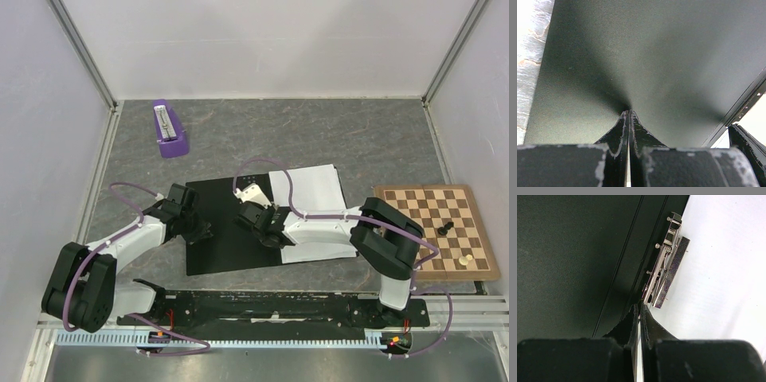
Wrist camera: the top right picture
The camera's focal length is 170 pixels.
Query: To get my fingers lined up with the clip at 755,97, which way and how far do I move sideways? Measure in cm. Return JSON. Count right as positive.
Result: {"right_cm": 17.9}
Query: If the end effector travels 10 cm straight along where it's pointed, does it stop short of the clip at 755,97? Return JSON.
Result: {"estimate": false}
